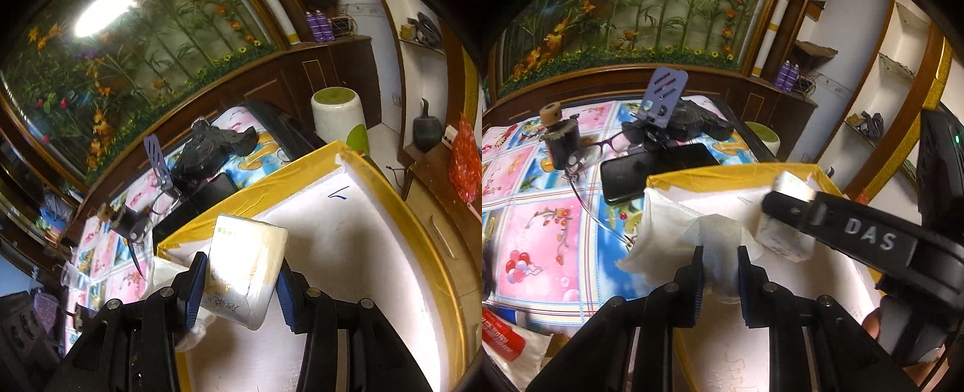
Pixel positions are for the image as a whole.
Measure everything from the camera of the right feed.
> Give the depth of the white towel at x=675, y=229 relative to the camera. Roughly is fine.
13 cm
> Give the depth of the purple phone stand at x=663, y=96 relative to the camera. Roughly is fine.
21 cm
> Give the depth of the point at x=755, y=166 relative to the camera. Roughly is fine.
21 cm
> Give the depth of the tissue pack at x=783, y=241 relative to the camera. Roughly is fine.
14 cm
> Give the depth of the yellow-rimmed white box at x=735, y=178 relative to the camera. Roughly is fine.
21 cm
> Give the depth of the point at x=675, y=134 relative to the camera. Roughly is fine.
28 cm
